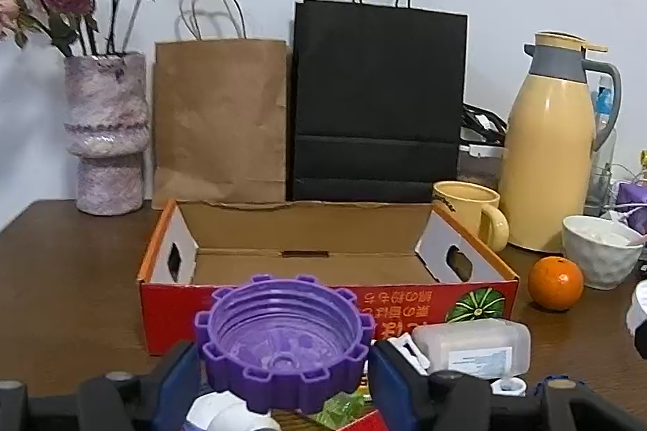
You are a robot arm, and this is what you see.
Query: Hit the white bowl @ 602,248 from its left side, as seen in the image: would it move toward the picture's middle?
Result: no
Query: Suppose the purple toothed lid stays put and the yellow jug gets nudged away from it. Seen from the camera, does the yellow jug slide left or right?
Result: right
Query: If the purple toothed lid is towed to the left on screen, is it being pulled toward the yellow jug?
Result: no
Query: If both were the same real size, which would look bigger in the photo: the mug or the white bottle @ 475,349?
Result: the white bottle
